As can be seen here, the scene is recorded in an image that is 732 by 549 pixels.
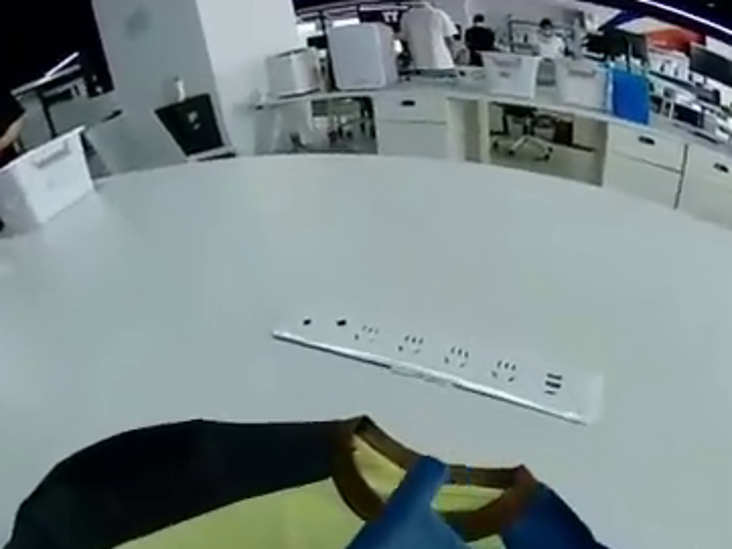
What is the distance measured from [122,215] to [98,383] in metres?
0.593

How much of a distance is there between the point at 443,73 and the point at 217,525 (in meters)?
2.951

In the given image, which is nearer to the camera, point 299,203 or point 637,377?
point 637,377

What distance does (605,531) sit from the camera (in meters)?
0.207

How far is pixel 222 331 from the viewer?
1.364ft

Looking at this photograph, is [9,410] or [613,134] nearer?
[9,410]

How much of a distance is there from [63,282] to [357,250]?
496 millimetres

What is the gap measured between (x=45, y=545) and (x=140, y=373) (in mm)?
197

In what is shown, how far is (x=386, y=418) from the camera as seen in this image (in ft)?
0.997

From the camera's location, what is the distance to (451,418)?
11.82 inches

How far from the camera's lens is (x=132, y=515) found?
225mm

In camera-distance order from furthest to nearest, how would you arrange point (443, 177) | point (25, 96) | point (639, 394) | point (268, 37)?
point (25, 96)
point (268, 37)
point (443, 177)
point (639, 394)

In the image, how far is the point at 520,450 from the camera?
269 mm

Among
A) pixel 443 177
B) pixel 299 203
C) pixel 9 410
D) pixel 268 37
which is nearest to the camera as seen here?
pixel 9 410

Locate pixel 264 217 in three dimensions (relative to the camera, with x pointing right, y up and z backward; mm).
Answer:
(-157, 95, -667)

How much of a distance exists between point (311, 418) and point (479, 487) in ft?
0.449

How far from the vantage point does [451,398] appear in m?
0.317

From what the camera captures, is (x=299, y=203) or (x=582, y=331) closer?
(x=582, y=331)

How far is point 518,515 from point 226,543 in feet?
0.609

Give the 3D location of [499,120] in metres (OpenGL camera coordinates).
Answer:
(1.352, 1.631, -4.030)

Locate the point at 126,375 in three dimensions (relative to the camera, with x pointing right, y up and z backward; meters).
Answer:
(-0.238, -0.090, -0.368)

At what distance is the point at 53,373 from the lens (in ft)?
1.262

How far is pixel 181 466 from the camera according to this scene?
0.853 feet
